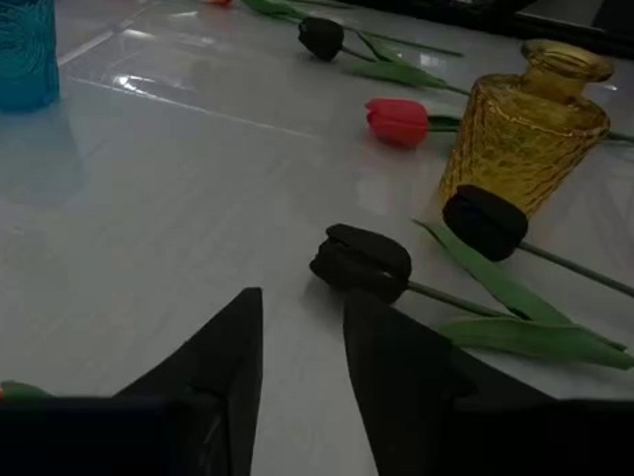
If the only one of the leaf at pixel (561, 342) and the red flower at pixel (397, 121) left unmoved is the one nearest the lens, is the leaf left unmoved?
yes

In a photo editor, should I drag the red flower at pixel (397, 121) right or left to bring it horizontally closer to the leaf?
right

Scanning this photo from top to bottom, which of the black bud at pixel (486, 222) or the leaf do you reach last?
the leaf

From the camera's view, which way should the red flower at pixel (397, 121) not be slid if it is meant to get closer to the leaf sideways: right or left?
left

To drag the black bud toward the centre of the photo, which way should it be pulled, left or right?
left

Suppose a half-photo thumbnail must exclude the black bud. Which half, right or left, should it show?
left

